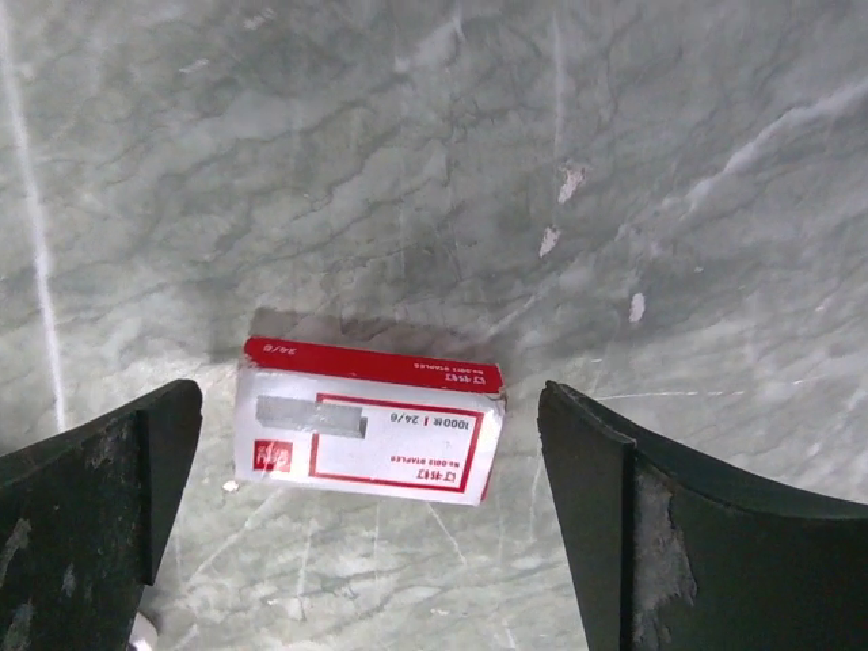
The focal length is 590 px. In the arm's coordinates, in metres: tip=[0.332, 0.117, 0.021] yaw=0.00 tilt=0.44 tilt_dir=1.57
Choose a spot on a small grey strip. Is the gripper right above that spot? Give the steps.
Small grey strip: pixel (293, 414)
Where the gripper would land: (367, 396)
Error right in the picture ≈ -0.019 m
Error up in the picture ≈ -0.005 m
Picture right, in the arm's axes = (cos(yaw), sin(yaw)) = (cos(0.00), sin(0.00)) = (1.000, 0.000)
Picture up, in the arm's axes = (-sin(yaw), cos(yaw)) = (0.000, 1.000)
Move = error right × picture right + error up × picture up = -0.019 × (1.000, 0.000) + (-0.005) × (0.000, 1.000) = (-0.019, -0.005) m
New position = tip + move = (0.332, 0.117) + (-0.019, -0.005) = (0.313, 0.112) m
Length of the move = √((-0.019)² + (-0.005)²) = 0.01965 m
Lined up (within 0.02 m)? 0.01965 < 0.02, so yes
